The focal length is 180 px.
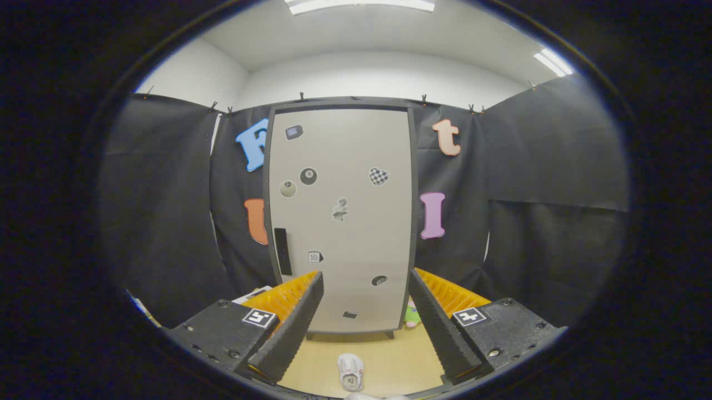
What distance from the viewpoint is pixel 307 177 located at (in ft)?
1.36

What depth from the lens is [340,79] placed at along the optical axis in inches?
39.51

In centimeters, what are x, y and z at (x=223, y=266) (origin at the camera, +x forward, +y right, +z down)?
(85.1, -92.8, 50.3)

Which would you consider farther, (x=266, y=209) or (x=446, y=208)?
(x=446, y=208)

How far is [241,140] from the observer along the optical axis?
0.92 m

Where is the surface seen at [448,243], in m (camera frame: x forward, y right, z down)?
(1.021, 0.557, 0.306)

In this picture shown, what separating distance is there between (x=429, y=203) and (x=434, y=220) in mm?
129

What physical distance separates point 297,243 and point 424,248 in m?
0.85

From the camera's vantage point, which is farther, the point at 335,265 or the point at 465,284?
the point at 465,284

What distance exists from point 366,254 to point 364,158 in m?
0.27

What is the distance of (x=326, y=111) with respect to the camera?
406 millimetres

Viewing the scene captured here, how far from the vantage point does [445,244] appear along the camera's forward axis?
3.354 feet

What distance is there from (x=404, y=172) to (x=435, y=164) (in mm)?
691

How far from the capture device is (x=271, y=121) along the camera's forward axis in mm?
397

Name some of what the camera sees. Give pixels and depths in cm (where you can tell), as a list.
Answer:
- pale wooden floor [400,355]
- black cloth wall [166,211]
- dark vertical handle [282,251]: 41.5 cm
- shoe cabinet [341,216]: 42.5 cm
- light-coloured shoe [350,371]

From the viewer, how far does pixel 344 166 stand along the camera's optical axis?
41.8 centimetres

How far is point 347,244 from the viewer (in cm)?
43.0
